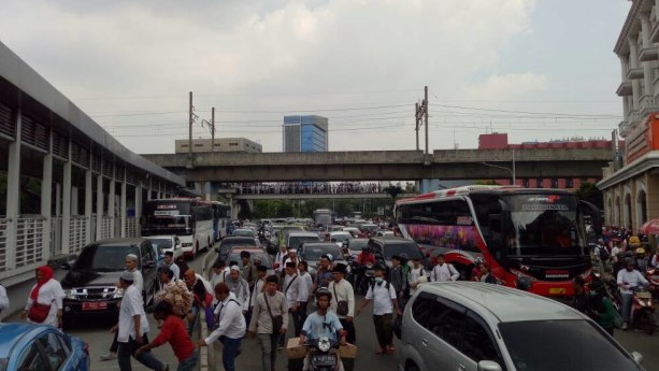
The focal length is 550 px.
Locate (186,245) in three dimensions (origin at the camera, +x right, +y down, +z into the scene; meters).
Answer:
(-7.37, 3.10, 28.09)

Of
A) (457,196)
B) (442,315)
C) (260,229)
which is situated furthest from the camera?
(260,229)

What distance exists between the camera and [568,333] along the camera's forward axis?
17.3 feet

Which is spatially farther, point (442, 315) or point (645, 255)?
point (645, 255)

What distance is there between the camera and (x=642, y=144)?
91.6ft

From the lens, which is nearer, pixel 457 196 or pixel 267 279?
pixel 267 279

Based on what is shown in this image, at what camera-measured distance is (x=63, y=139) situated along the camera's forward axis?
19.3m

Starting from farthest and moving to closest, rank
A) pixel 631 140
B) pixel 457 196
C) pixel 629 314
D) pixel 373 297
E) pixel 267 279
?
pixel 631 140 → pixel 457 196 → pixel 629 314 → pixel 373 297 → pixel 267 279

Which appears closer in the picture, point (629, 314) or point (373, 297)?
point (373, 297)

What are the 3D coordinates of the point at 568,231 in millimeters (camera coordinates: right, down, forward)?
(6074, 1177, 13911)

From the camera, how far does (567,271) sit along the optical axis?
13321 mm

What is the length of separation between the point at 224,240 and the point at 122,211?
41.3ft

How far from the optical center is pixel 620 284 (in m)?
11.9

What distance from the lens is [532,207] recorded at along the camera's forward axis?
1415 centimetres

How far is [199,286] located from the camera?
362 inches

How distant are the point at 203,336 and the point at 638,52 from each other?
151ft

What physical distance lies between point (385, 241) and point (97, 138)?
11674 mm

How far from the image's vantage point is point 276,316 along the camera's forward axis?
7.73m

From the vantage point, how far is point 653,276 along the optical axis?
47.4ft

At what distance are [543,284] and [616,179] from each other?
24.8m

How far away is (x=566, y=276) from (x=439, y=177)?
106 ft

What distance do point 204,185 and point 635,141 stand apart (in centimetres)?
3573

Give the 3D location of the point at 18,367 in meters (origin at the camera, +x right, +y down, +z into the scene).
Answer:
(-2.47, 1.45, 4.33)
